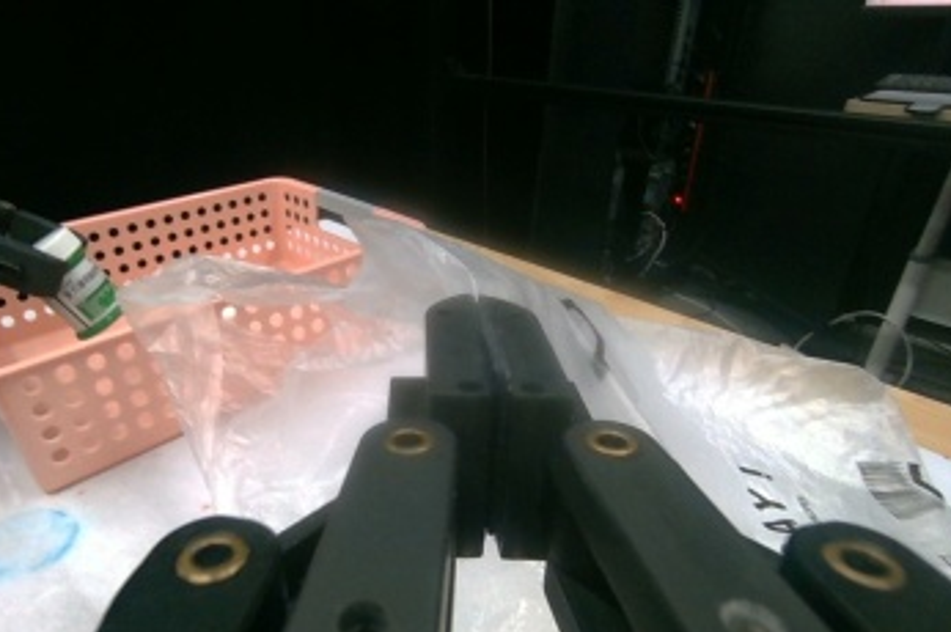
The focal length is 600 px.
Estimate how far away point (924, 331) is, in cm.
142.7
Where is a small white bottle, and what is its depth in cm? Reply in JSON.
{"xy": [86, 306], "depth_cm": 33.4}
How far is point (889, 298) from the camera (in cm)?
146.5
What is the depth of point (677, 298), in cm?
195.9
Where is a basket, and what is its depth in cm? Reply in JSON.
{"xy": [78, 391], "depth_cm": 30.5}
